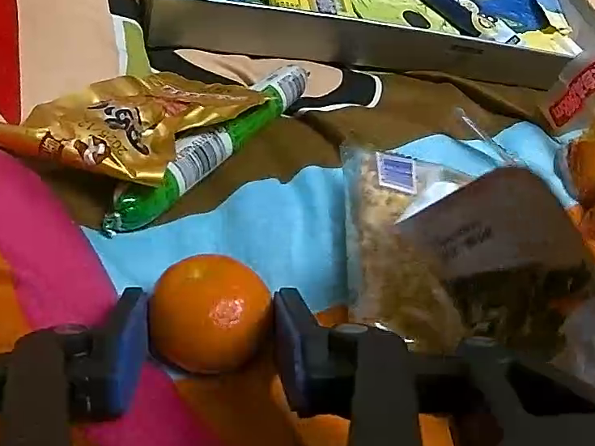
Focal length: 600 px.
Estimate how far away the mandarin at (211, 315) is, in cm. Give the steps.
Actual span: about 3.0 cm
Endpoints: (211, 254), (211, 375)
Apparent span = 375 - 254 = 121 px
Distance from the camera = focal length * actual span / apparent span = 600 * 3.0 / 121 = 14.9 cm
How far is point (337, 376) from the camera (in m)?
0.100
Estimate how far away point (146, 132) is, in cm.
20.8
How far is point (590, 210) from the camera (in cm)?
26.1
